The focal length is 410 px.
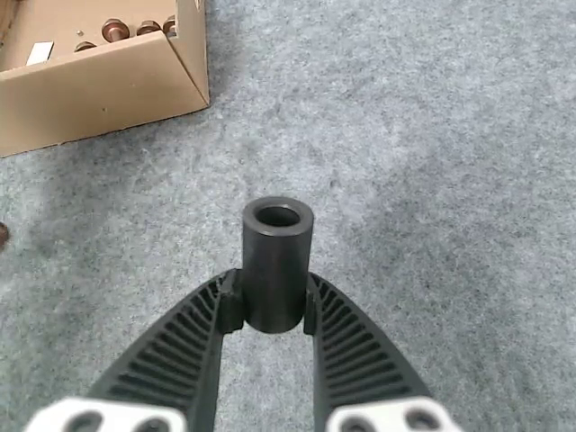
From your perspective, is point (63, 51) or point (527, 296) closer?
point (527, 296)

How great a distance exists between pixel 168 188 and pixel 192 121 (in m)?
0.054

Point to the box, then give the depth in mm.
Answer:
(99, 94), 264 mm

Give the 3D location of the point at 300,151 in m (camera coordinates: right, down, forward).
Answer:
(0.010, -0.038, 0.265)

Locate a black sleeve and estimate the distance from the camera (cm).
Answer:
(277,265), 11.2 cm

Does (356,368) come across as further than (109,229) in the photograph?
No

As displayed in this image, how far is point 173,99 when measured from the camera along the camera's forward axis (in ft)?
0.906

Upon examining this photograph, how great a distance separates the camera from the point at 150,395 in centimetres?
8.2

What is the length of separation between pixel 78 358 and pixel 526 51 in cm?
33.4

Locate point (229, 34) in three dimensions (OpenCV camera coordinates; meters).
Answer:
(-0.043, -0.138, 0.321)

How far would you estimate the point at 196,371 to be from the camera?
9.0 cm

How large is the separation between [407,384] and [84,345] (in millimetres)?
214

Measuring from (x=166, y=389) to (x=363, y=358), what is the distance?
4.3 cm

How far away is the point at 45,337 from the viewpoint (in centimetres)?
24.5

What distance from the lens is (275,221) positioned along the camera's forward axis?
0.125 m

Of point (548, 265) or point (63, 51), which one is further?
point (63, 51)

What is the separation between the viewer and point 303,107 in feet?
0.913

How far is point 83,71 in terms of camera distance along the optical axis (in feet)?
0.802

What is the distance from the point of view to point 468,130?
9.79 inches
